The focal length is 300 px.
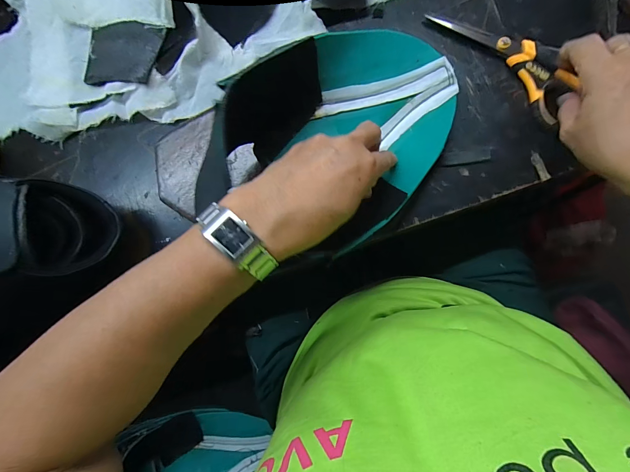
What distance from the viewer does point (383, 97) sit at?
29.6cm

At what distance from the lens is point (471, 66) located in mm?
321

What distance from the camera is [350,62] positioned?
11.07 inches

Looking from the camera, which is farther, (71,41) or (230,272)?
(71,41)

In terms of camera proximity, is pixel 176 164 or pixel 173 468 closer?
pixel 176 164

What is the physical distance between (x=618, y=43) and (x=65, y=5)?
1.829ft

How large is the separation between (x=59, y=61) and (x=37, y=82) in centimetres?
3.7

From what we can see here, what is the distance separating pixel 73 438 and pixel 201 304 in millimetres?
95

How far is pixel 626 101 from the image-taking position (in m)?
0.225

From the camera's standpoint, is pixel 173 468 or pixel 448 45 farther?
pixel 173 468

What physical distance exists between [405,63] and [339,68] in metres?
0.064

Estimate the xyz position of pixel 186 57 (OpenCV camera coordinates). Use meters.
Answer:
(-0.141, -0.196, 0.331)

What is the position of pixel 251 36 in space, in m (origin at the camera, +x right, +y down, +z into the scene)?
(-0.071, -0.224, 0.340)

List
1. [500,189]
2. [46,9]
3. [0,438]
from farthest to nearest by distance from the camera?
[46,9] → [500,189] → [0,438]

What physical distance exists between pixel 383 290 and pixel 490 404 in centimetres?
18.3

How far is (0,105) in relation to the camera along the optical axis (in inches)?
14.43

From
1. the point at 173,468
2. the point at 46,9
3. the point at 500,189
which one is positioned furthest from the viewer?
the point at 173,468

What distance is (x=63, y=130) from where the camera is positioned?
0.346m

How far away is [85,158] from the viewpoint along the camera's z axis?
0.356m

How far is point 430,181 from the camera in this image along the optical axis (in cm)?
31.6

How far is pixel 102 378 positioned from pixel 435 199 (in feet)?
0.996

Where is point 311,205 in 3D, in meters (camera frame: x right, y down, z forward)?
(-0.002, -0.020, 0.195)

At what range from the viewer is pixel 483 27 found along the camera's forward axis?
0.319 m
